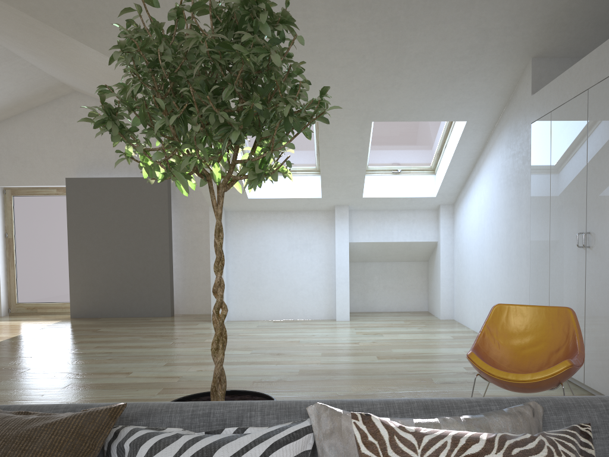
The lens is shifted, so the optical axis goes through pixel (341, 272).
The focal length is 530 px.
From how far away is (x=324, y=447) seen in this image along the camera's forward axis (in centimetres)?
133

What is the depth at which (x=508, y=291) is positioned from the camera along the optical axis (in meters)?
5.58

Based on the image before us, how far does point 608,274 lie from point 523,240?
5.31 feet

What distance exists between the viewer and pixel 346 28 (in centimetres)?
453

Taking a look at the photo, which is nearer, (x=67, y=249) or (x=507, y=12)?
(x=507, y=12)

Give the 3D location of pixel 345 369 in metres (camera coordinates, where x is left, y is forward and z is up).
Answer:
(-0.04, 4.81, -0.88)

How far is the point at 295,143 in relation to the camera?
690 cm

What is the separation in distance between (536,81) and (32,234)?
819 cm

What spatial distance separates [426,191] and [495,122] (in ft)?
6.06

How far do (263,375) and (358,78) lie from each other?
2962 mm

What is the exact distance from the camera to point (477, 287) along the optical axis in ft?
22.0

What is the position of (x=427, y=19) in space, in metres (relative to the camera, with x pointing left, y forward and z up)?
(-0.73, 4.44, 2.13)

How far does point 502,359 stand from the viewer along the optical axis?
135 inches

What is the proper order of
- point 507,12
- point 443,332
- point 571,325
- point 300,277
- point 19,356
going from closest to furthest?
point 571,325 → point 507,12 → point 19,356 → point 443,332 → point 300,277

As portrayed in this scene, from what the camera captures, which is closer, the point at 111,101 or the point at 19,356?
the point at 19,356

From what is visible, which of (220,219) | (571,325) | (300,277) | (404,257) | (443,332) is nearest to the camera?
(220,219)

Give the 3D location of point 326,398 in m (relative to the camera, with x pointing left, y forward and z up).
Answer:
(0.11, 3.90, -0.93)

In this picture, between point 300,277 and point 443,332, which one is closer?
point 443,332

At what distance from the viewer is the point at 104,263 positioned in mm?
8460

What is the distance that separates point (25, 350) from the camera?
5.82 m

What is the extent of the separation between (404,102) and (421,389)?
3.02 meters

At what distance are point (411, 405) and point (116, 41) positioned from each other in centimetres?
450

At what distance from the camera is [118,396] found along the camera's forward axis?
13.2 feet
